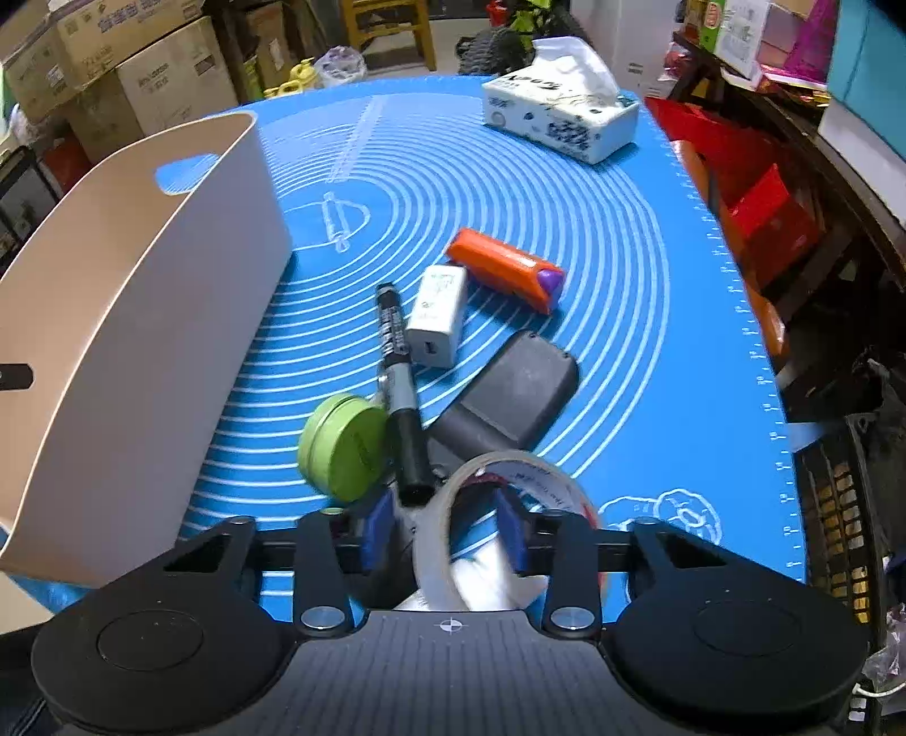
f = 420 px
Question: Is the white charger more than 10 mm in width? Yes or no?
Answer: yes

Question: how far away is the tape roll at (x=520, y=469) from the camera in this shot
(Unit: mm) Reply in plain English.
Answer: The depth is 183 mm.

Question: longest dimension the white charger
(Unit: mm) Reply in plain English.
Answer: It comes to about 57 mm.

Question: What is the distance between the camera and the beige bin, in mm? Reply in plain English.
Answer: Roughly 136 mm.

